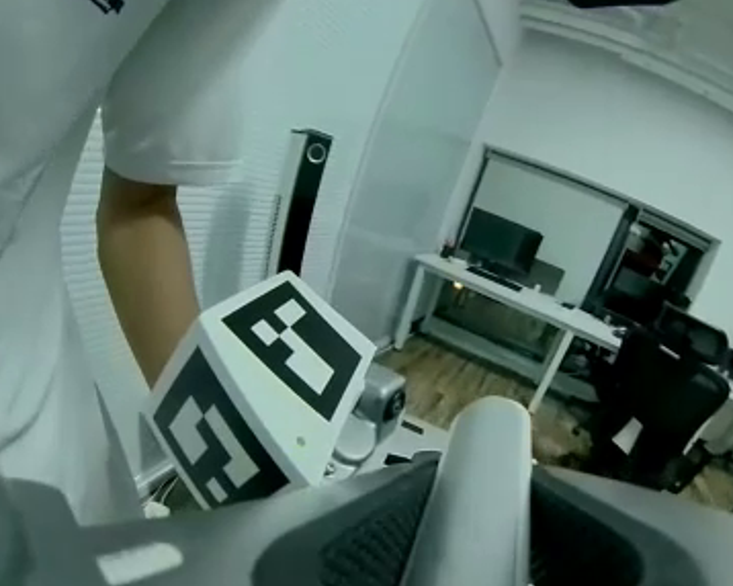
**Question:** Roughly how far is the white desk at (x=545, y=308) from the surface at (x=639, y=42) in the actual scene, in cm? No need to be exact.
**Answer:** Around 214 cm

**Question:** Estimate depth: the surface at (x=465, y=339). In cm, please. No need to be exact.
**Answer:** Around 283 cm

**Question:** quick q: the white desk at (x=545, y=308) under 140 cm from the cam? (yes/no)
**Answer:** No

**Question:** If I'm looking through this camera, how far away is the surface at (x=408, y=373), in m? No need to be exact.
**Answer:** Around 2.17 m

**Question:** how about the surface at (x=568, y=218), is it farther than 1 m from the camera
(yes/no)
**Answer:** Yes

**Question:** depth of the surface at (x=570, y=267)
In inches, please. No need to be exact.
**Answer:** Around 88 in

